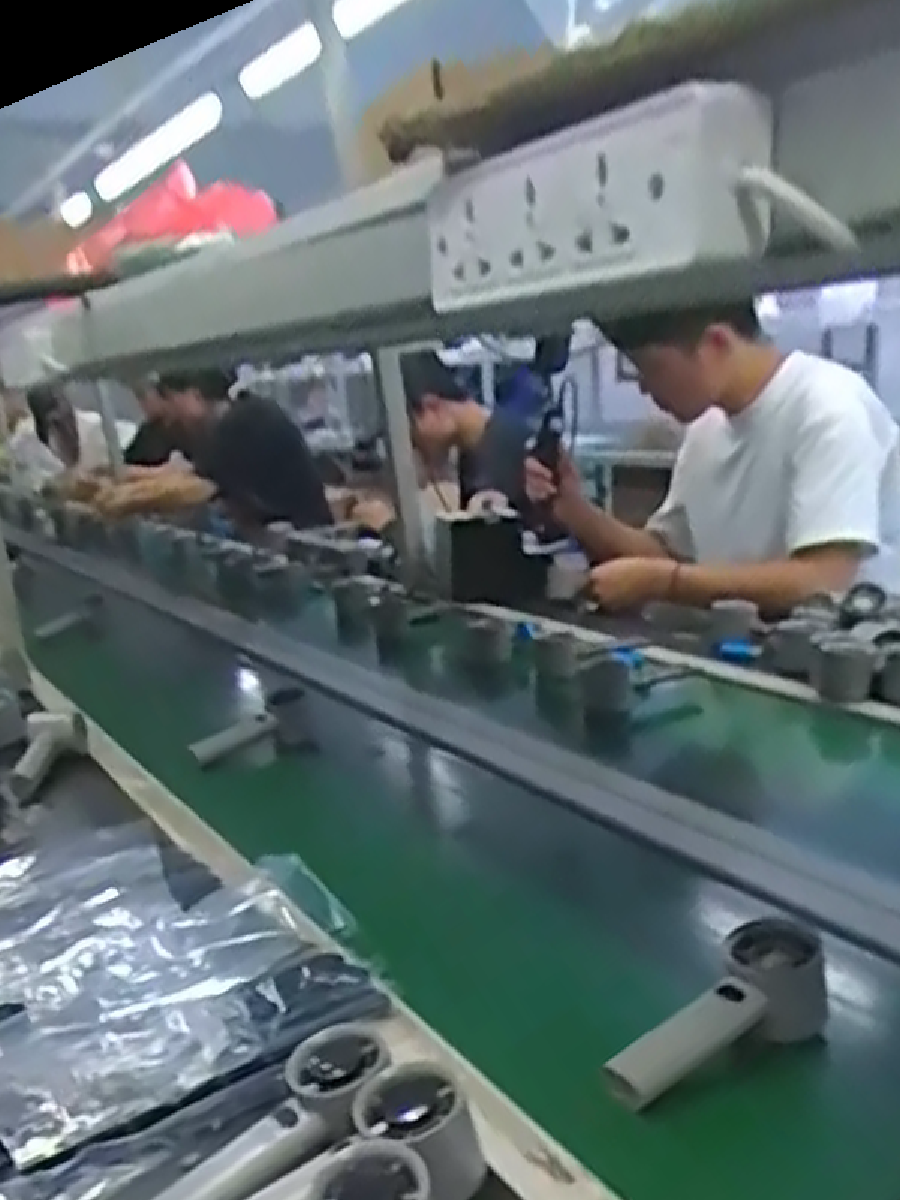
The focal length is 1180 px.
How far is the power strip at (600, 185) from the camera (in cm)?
43.5
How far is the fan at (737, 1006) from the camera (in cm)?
70.8
